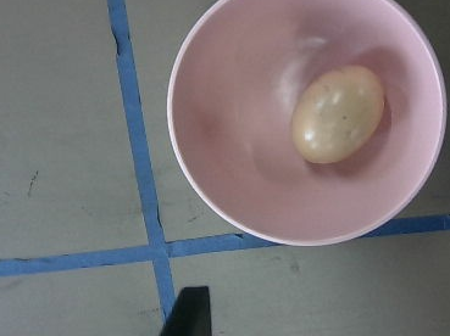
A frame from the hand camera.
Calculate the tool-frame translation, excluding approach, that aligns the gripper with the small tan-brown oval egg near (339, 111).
Shift 0.5 cm to the right and 4.0 cm up.
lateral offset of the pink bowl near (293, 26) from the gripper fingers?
1.9 cm to the left, approximately.
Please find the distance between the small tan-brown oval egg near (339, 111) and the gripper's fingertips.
13.7 cm in a straight line.
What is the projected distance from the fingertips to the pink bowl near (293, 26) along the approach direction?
Something like 14.8 cm.
